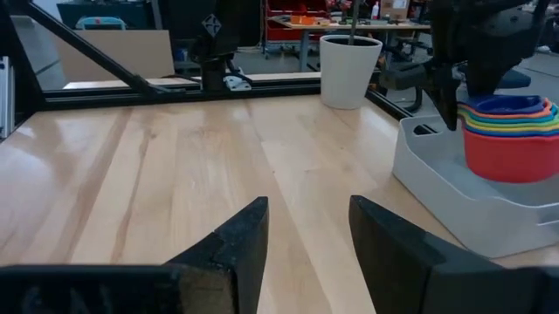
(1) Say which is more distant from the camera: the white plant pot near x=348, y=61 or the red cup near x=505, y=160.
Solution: the white plant pot
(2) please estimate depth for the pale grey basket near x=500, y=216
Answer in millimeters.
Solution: Depth: 272 mm.
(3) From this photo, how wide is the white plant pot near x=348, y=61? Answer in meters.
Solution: Just about 0.105 m.
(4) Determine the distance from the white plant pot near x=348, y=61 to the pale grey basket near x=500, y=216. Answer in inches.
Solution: About 15.5 in, straight-line.
